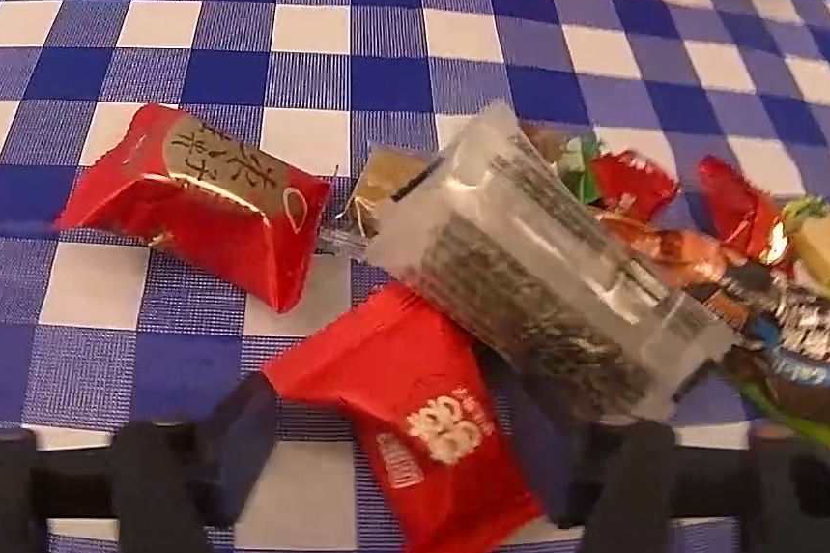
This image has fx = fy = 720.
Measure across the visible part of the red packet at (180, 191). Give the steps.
Physical span: about 6.1 cm
Opposite edges: (97, 160), (315, 242)
Span in the image = sqrt((315 - 97)^2 + (242 - 160)^2) = 233 px
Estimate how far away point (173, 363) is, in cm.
17.4
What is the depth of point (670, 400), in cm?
15.5
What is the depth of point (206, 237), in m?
0.177
